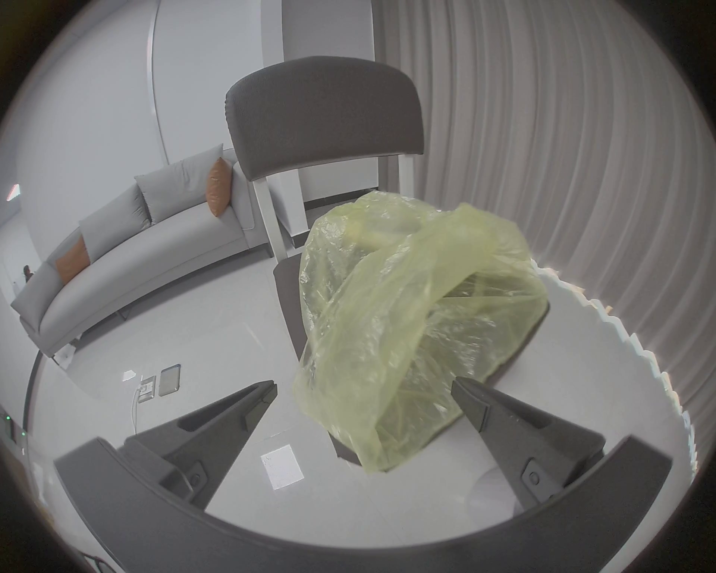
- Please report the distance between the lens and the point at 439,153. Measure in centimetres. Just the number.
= 131.4
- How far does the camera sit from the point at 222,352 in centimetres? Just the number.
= 68.8
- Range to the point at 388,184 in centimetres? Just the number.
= 200.3
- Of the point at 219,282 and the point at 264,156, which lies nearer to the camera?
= point at 264,156
